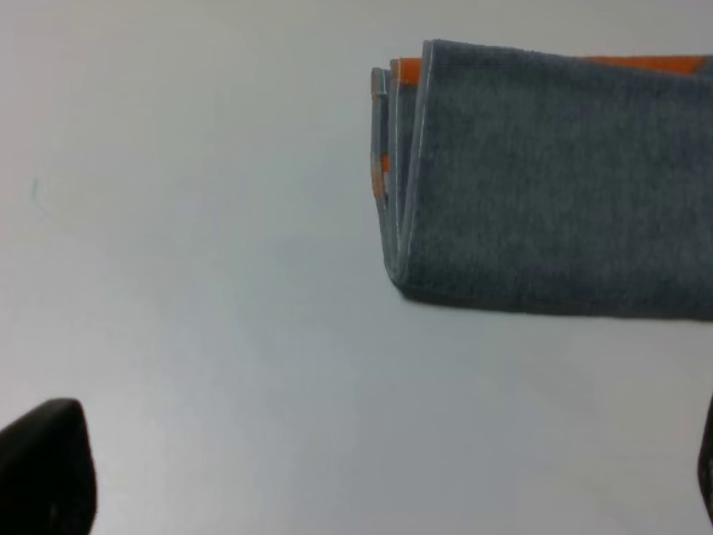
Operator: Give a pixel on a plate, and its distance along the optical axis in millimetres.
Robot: I don't see any plate in this image.
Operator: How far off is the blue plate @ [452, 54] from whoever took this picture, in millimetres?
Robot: There isn't a blue plate in this view.
